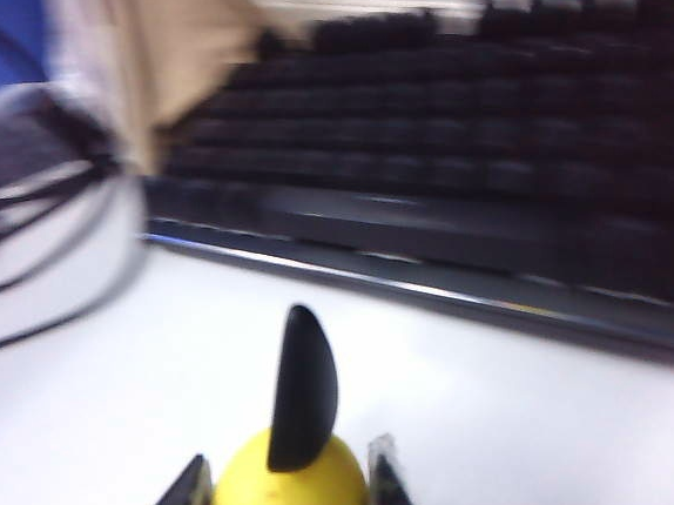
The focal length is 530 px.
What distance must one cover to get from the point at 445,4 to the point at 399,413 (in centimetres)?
20.1

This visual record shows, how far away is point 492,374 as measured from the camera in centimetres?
16.3

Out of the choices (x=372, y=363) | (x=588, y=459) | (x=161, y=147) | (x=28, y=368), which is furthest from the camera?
(x=161, y=147)

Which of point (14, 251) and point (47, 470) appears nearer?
point (47, 470)

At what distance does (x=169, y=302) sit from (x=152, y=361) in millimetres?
30

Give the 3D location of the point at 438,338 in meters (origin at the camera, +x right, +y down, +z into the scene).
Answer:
(0.034, 0.029, 0.177)

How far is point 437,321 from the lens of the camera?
0.18 metres

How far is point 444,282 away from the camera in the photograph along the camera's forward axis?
0.17m

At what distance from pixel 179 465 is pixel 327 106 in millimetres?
148

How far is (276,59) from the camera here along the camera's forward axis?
271 millimetres

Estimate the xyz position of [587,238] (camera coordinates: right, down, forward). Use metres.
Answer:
(0.065, -0.003, 0.138)

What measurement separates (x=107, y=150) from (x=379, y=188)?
0.717 ft

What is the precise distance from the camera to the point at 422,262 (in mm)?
171

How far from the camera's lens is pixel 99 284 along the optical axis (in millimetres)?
260

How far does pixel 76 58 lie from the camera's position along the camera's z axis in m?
0.35

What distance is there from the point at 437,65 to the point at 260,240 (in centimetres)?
9.8

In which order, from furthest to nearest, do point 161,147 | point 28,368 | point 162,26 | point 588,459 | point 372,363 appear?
1. point 161,147
2. point 162,26
3. point 28,368
4. point 372,363
5. point 588,459

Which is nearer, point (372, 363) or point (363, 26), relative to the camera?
point (372, 363)

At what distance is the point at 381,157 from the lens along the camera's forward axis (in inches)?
7.48

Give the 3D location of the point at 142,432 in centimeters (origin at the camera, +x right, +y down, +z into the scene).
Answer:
(-7.0, 6.5, 19.2)

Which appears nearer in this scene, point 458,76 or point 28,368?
point 458,76

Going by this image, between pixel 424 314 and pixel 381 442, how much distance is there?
0.05 metres

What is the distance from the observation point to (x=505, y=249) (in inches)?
5.89
